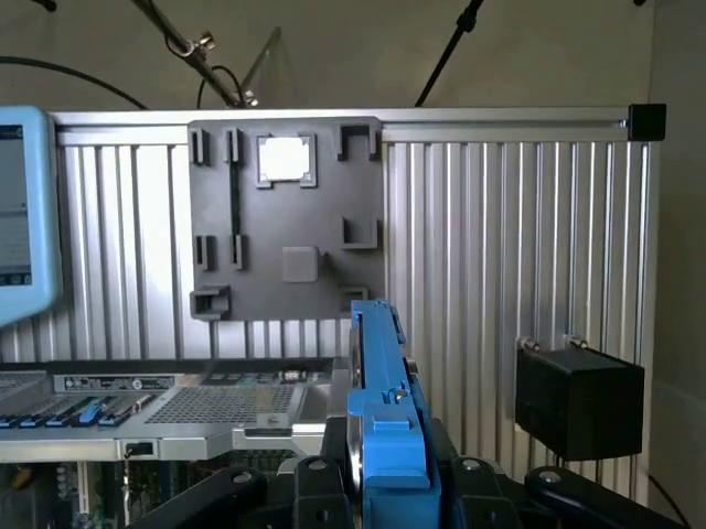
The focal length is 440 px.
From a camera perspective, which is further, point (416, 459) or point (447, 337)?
point (447, 337)

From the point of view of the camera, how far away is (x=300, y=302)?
476 mm

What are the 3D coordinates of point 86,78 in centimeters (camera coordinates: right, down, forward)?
(-77.4, -55.7, 125.1)

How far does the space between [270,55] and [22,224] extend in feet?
3.393

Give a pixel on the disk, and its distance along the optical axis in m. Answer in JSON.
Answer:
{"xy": [381, 376], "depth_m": 0.134}

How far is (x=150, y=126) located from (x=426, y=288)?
350mm

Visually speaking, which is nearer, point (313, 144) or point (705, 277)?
point (313, 144)

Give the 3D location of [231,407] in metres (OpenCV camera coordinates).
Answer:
(-0.104, 0.118, 0.372)

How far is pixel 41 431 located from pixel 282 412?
182mm

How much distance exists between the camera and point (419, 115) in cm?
46.8

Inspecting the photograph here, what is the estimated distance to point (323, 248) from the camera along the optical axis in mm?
471

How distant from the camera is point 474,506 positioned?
3.23 inches

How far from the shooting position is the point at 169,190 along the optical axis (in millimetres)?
471

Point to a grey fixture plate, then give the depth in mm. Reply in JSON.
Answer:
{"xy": [285, 226], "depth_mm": 468}

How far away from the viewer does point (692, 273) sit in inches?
44.41

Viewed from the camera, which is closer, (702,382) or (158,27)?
(158,27)

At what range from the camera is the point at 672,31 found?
121.8cm

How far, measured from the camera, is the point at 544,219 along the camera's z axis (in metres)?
0.477

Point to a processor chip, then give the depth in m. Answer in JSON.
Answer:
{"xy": [284, 158], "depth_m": 0.452}

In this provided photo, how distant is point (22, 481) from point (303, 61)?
121.3cm

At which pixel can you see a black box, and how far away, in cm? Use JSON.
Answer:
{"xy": [579, 400], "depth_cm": 38.9}
